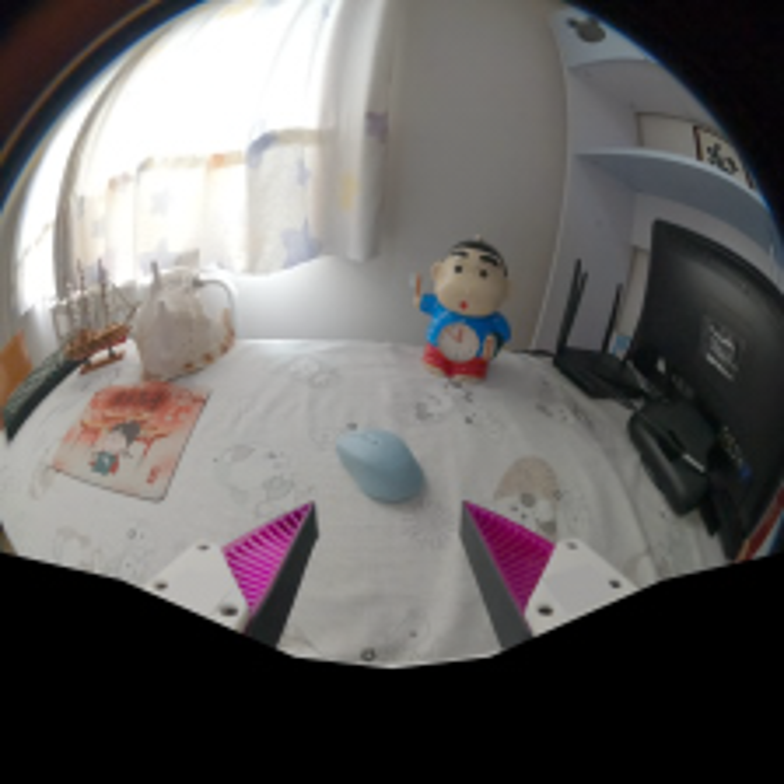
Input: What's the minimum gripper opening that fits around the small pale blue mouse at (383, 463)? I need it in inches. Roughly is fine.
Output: Around 2 in across.
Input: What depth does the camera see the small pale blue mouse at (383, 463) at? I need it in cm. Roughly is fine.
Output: It's about 28 cm away.
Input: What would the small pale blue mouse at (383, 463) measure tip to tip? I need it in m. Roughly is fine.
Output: Around 0.08 m long.
